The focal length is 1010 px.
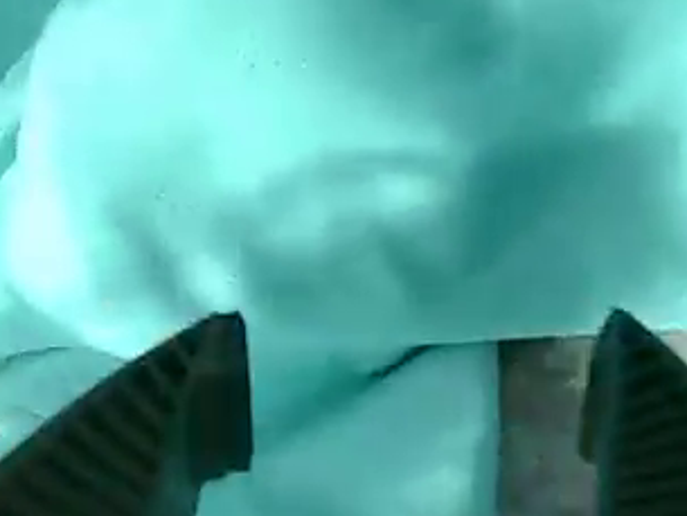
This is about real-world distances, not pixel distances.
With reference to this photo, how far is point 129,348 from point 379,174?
2.16 inches

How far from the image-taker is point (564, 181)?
0.168 m

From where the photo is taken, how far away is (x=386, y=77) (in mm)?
165

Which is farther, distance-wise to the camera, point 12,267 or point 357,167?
point 12,267

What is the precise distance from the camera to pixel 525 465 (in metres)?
0.178

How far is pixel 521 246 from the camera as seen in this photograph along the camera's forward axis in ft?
0.560

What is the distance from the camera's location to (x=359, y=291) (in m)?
0.172

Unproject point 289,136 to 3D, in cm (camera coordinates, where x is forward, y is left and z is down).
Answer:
(16.9, 0.9, -2.0)

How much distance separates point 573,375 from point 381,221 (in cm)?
4.1

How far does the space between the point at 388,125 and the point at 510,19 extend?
0.088 feet

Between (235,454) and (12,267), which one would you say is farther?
(12,267)

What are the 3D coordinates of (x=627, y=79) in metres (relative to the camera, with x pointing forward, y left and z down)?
(0.164, -0.046, -0.029)

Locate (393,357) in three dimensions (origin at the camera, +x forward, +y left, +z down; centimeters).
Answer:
(17.7, -0.8, 1.7)

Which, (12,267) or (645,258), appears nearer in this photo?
(645,258)

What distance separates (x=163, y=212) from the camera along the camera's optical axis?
0.177 meters

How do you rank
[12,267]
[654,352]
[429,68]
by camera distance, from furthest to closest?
[12,267]
[429,68]
[654,352]

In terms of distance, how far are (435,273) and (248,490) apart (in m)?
0.048

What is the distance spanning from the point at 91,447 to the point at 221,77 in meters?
0.080

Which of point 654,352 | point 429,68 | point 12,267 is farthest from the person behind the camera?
point 12,267

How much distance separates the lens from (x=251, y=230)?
174mm

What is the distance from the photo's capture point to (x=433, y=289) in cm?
17.2

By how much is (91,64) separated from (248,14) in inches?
1.20

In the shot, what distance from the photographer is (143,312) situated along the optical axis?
0.180 metres
